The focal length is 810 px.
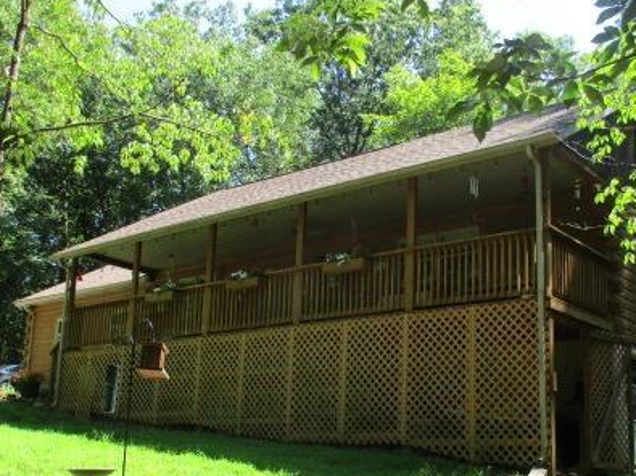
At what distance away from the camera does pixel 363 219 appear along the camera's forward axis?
16624 millimetres

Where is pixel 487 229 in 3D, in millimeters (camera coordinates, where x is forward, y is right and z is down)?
(15345, 3200, -163)

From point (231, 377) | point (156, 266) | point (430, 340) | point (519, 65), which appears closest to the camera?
point (519, 65)

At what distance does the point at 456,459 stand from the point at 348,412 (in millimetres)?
2130

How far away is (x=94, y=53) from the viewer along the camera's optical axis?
734 cm

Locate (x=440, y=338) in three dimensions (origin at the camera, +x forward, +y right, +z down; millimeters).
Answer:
(12608, 1918, 1577)

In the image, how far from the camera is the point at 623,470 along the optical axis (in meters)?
13.1

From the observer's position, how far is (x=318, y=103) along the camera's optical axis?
4167cm

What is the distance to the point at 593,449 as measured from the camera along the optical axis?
13.0 meters

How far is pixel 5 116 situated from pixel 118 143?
108 ft

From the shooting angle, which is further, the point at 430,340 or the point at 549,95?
the point at 430,340

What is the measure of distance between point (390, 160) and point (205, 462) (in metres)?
6.78

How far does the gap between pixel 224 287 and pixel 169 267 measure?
5.79 metres

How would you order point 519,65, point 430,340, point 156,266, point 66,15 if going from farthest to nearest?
point 156,266 → point 430,340 → point 66,15 → point 519,65

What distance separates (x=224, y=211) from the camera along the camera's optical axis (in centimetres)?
1618

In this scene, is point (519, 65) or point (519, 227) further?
point (519, 227)

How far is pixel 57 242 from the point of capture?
1606 inches

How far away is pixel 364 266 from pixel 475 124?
394 inches

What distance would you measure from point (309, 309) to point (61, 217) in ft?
88.3

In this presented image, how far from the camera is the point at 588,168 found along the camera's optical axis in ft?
42.7

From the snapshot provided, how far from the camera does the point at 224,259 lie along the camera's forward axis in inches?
794

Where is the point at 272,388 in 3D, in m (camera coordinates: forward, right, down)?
(14.62, -0.82, 2.73)
